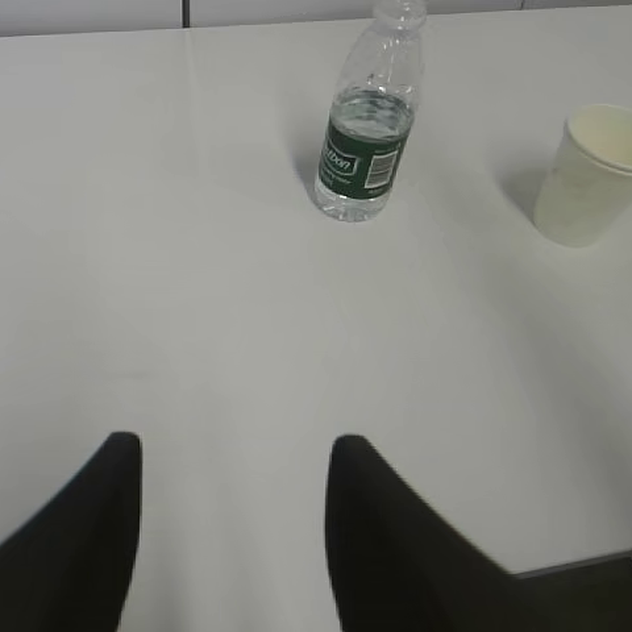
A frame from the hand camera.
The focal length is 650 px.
Input: Suppose someone nudged the cup farther from the gripper. In the camera's view, would it shift left or right?
Output: right
Input: If I stand where the camera is, which way do I move my hand to go from the bottle at (368, 132) to the cup, left or right?
Output: right
